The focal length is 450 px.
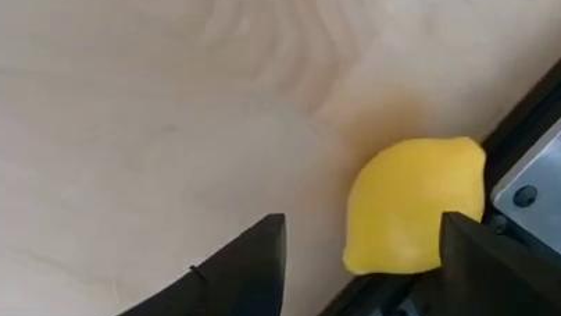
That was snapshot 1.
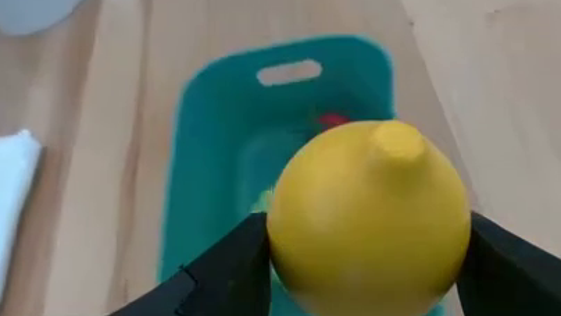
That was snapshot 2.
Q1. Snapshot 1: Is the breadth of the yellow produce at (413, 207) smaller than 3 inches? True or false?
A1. True

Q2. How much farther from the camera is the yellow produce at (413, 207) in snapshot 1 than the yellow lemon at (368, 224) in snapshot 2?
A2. 2.6 inches

